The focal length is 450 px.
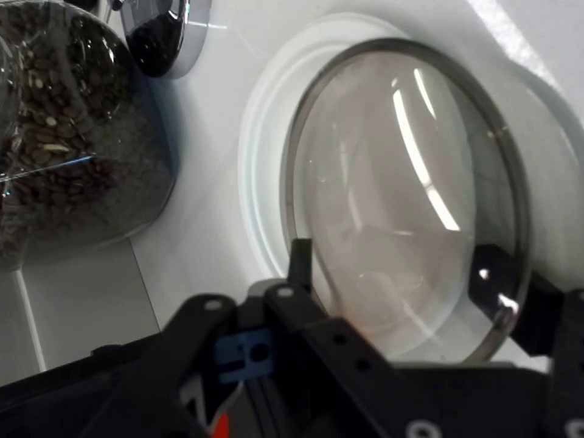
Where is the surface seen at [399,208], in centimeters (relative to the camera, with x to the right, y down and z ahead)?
(4.4, -0.4, 18.0)

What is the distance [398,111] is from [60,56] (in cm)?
24.9

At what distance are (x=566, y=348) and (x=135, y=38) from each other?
0.359 metres

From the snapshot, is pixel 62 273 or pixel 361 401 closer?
pixel 361 401

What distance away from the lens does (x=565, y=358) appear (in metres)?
0.088

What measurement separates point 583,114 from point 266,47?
17.0cm

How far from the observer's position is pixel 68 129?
0.294 m

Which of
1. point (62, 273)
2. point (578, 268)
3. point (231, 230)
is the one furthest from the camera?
point (62, 273)

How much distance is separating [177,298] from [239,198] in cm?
15.9

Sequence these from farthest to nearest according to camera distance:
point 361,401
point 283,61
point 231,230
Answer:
point 231,230, point 283,61, point 361,401

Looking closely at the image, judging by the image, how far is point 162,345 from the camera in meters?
0.101

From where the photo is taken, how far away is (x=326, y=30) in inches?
7.68

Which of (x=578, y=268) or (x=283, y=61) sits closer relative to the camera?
(x=578, y=268)

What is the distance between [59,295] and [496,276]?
408 millimetres

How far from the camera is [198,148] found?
13.16 inches

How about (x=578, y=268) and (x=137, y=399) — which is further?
(x=578, y=268)

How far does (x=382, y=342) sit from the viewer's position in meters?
0.195

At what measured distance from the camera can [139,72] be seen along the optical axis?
36.0cm

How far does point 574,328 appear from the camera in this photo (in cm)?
9.7

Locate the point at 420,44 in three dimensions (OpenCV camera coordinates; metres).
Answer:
(0.047, -0.064, 0.163)

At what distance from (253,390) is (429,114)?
170 mm

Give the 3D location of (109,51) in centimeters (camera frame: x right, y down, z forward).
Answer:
(-13.8, -12.7, 34.4)

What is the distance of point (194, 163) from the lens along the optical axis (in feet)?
1.123
